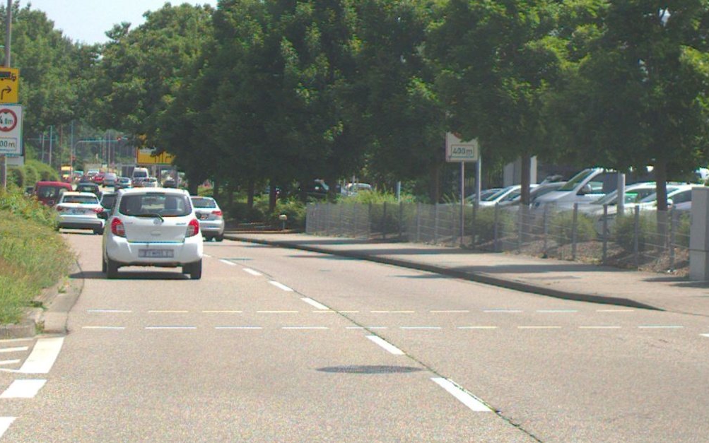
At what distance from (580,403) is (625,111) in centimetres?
2824

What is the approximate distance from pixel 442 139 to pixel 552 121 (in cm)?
1173

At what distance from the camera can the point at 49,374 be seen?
19039 mm

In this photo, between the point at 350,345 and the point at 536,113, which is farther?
the point at 536,113

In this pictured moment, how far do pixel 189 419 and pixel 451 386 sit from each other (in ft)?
10.4

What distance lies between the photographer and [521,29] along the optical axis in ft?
184

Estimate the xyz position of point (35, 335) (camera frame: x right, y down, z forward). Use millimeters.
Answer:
(-3221, 1149, 24402)

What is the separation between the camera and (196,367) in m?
19.9

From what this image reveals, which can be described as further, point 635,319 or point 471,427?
point 635,319

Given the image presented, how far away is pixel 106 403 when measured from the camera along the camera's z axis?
1651 centimetres

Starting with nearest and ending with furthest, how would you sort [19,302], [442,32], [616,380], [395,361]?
[616,380] < [395,361] < [19,302] < [442,32]

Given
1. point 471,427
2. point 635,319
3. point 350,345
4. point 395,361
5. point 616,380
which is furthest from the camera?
point 635,319

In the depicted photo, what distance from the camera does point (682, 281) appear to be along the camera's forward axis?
36.5m

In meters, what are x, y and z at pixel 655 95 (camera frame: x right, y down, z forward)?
(5.35, -2.23, 43.29)

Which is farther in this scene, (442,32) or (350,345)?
(442,32)

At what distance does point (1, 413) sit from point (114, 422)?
89 centimetres

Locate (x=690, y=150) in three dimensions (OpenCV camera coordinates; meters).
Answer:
(6.03, -1.27, 43.81)

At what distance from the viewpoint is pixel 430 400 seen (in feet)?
55.3

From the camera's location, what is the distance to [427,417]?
1566cm

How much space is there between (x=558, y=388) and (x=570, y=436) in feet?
10.8

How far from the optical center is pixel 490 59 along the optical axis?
56501 millimetres

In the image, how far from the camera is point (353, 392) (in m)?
17.6

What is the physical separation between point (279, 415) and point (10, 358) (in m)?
5.54
